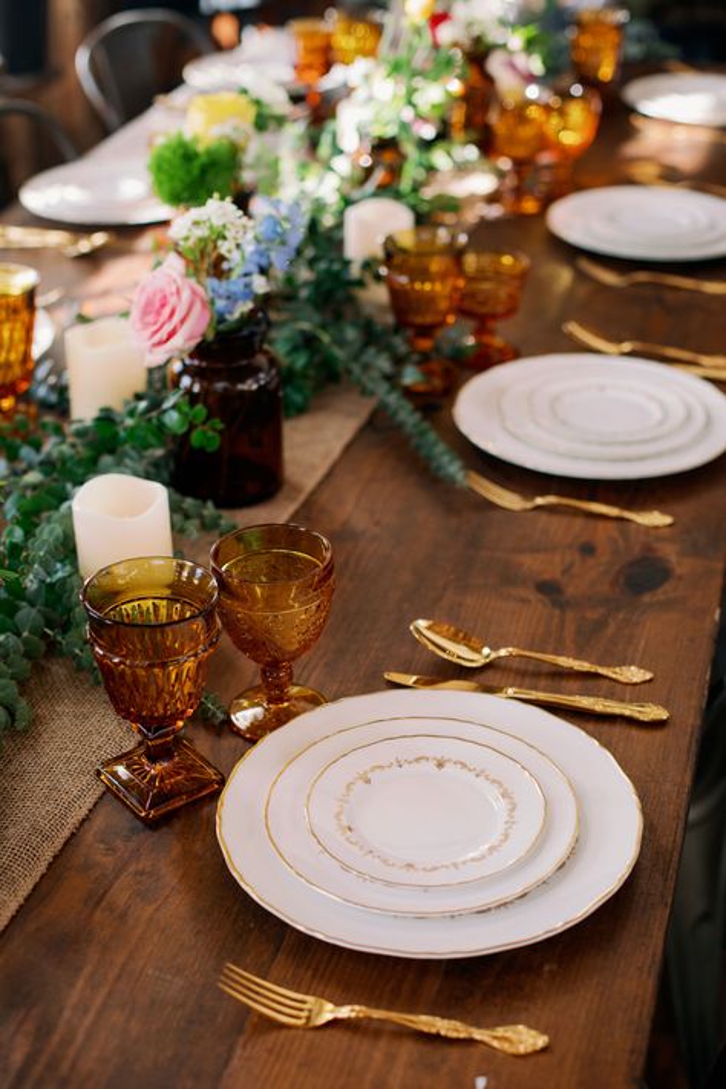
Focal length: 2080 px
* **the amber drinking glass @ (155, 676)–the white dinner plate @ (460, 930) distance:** 0.26 m
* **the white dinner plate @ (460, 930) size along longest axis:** 0.26 m
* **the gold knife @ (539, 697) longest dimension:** 0.20 m
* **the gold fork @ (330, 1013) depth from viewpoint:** 1.21 m
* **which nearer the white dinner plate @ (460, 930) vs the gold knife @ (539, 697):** the white dinner plate
